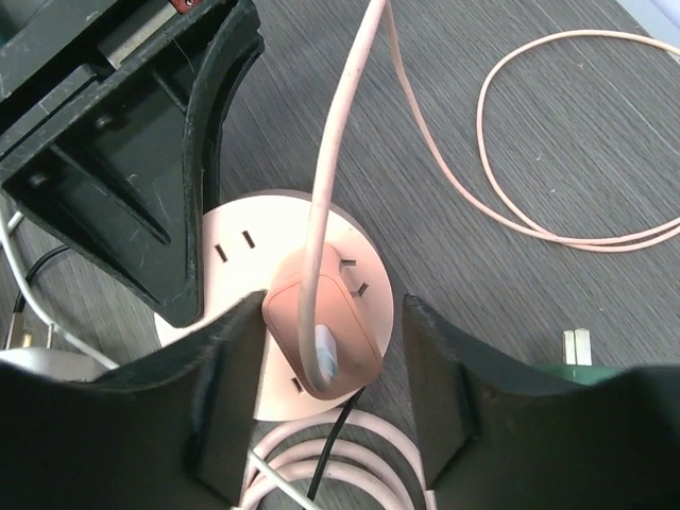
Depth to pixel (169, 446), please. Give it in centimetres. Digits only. 6.7
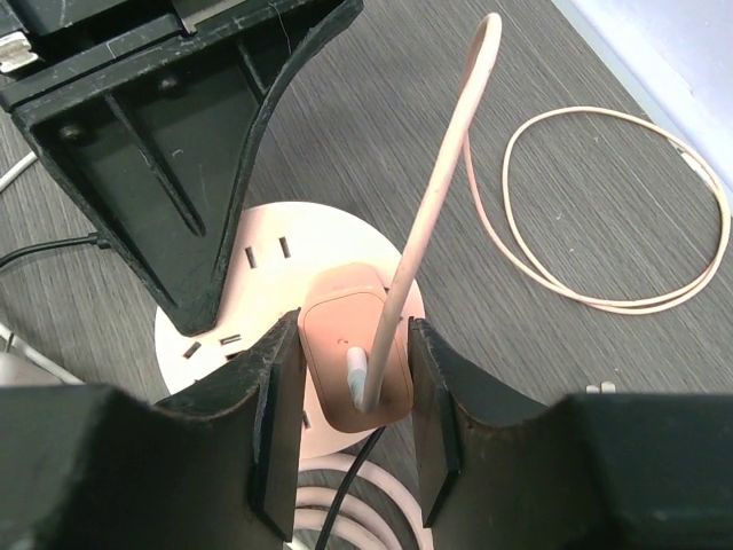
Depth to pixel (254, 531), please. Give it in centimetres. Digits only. 7.9
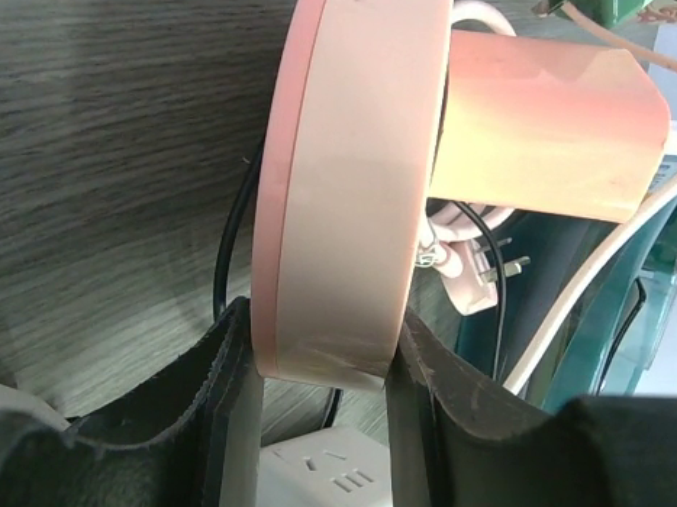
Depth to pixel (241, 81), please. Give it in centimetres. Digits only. 15.2
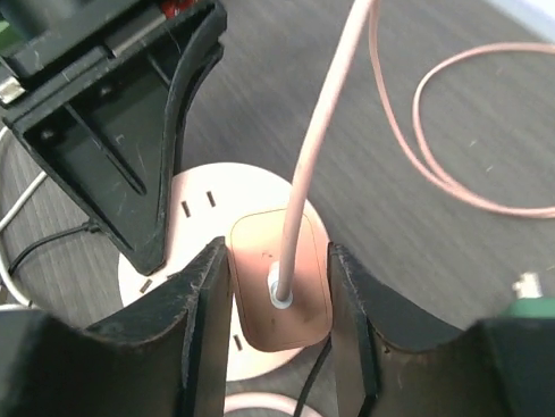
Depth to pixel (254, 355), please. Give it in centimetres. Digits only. 20.2
